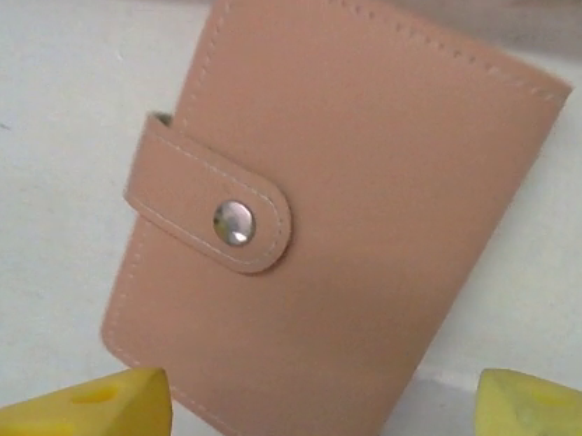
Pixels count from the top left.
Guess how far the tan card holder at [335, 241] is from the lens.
Approx. 11.5 cm
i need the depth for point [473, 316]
Approx. 12.8 cm
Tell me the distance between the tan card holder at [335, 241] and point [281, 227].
Approx. 1.1 cm
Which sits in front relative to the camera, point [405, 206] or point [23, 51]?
Point [405, 206]
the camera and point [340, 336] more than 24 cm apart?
No
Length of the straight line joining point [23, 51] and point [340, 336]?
Approx. 11.7 cm
